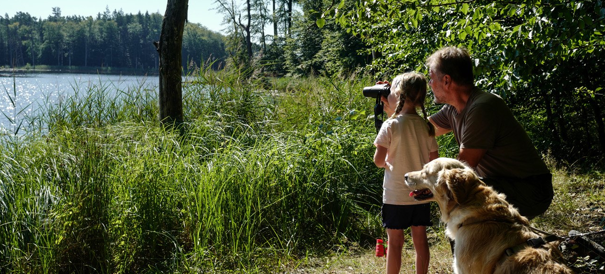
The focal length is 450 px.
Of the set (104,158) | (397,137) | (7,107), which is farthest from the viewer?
(7,107)

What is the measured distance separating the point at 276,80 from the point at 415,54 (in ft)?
10.6

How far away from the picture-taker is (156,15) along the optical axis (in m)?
62.6

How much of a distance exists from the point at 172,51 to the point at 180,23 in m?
0.49

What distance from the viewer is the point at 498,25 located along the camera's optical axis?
4.19 metres

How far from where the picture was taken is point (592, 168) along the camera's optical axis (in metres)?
7.00

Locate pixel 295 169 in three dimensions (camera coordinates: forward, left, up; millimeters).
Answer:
(4865, 82, -355)

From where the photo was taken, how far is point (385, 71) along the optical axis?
8.34 metres

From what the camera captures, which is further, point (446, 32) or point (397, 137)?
point (446, 32)

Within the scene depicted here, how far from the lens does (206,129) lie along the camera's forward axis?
6.79 meters

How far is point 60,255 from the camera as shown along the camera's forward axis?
3.50 m

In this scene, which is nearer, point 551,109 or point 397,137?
point 397,137

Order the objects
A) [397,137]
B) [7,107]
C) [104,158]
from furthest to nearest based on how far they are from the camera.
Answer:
1. [7,107]
2. [104,158]
3. [397,137]

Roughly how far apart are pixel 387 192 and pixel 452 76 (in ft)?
2.82

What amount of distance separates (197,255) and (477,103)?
2519 millimetres

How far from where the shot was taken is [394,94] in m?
3.06

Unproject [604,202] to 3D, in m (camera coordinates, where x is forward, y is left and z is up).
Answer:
(5.45, -3.56, -0.78)

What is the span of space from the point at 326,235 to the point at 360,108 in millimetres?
3156

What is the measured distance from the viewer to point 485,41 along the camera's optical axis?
5.16 meters

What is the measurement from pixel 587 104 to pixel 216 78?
246 inches

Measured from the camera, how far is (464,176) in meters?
2.34

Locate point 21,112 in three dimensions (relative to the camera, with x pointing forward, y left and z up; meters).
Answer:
(6.66, 4.29, 0.37)

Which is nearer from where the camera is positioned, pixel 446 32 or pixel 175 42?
pixel 446 32
